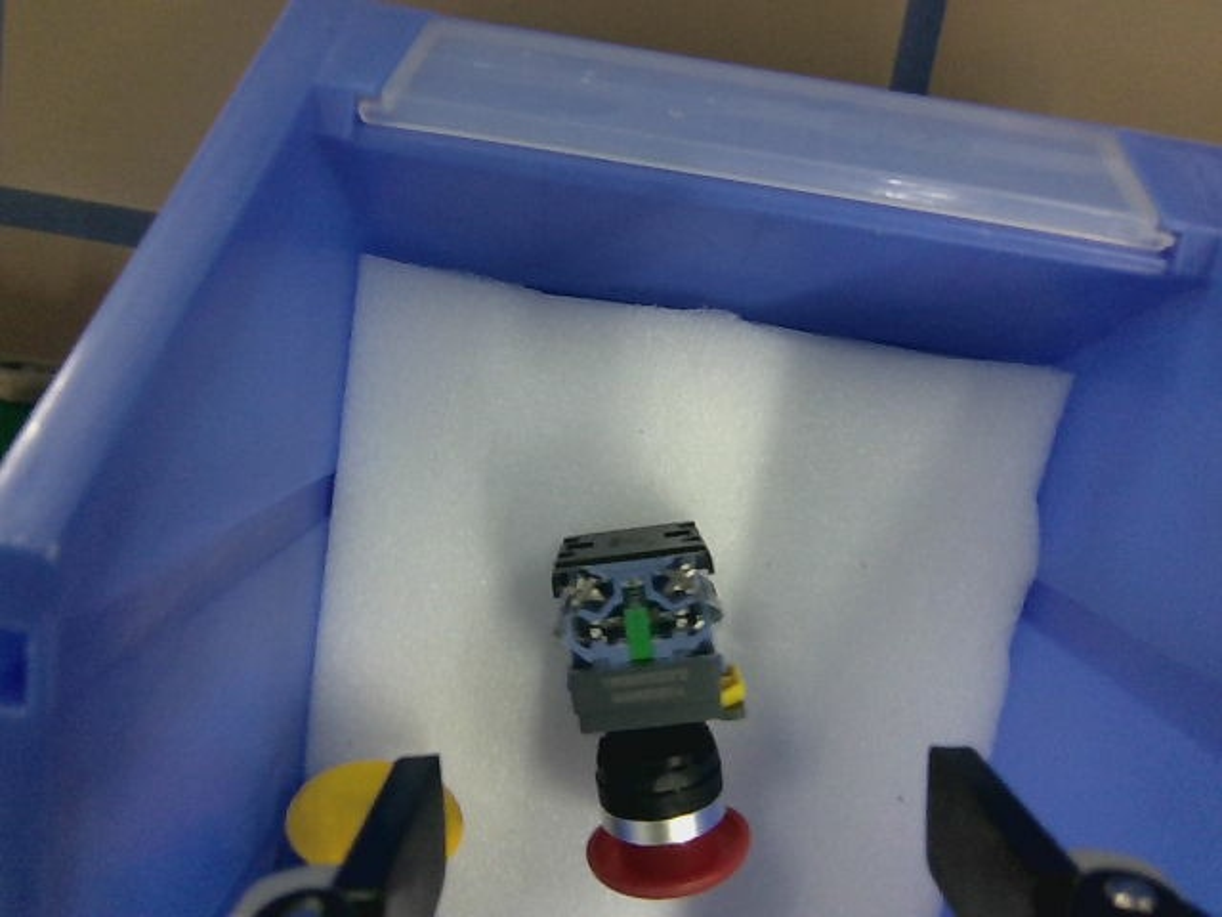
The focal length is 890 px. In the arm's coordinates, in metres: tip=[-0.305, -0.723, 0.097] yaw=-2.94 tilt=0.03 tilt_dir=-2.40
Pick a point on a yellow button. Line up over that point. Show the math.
Yellow button: at (340, 809)
Where the gripper would land: (669, 725)
Gap right in the picture: about -0.071 m
Gap up in the picture: about -0.019 m
Picture right, in the arm's axes = (cos(yaw), sin(yaw)) = (cos(-2.94), sin(-2.94)) = (-0.980, -0.200)
Picture up, in the arm's axes = (-sin(yaw), cos(yaw)) = (0.200, -0.980)
Move = gap right * picture right + gap up * picture up = -0.071 * (-0.980, -0.200) + (-0.019) * (0.200, -0.980) = (0.066, 0.033) m
New position = tip + move = (-0.305, -0.723) + (0.066, 0.033) = (-0.239, -0.690) m
Length of the move = sqrt(0.066^2 + 0.033^2) = 0.074 m
Lined up to begin with (within 0.02 m)? 0.074 >= 0.02, so no
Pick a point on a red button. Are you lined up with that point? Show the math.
Red button: at (648, 734)
Where the gripper would land: (669, 725)
Gap right in the picture: about -0.004 m
Gap up in the picture: about -0.003 m
Picture right, in the arm's axes = (cos(yaw), sin(yaw)) = (cos(-2.94), sin(-2.94)) = (-0.980, -0.200)
Picture up, in the arm's axes = (-sin(yaw), cos(yaw)) = (0.200, -0.980)
Move = gap right * picture right + gap up * picture up = -0.004 * (-0.980, -0.200) + (-0.003) * (0.200, -0.980) = (0.003, 0.004) m
New position = tip + move = (-0.305, -0.723) + (0.003, 0.004) = (-0.302, -0.719) m
Length of the move = sqrt(0.003^2 + 0.004^2) = 0.005 m
Lined up (within 0.02 m)? 0.005 < 0.02, so yes
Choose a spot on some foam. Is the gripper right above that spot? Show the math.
Foam: at (802, 497)
Where the gripper would land: (669, 725)
Gap right in the picture: about 0.035 m
Gap up in the picture: about 0.044 m
Picture right, in the arm's axes = (cos(yaw), sin(yaw)) = (cos(-2.94), sin(-2.94)) = (-0.980, -0.200)
Picture up, in the arm's axes = (-sin(yaw), cos(yaw)) = (0.200, -0.980)
Move = gap right * picture right + gap up * picture up = 0.035 * (-0.980, -0.200) + 0.044 * (0.200, -0.980) = (-0.026, -0.050) m
New position = tip + move = (-0.305, -0.723) + (-0.026, -0.050) = (-0.331, -0.773) m
Length of the move = sqrt((-0.026)^2 + (-0.050)^2) = 0.056 m
Lined up (within 0.02 m)? 0.056 >= 0.02, so no
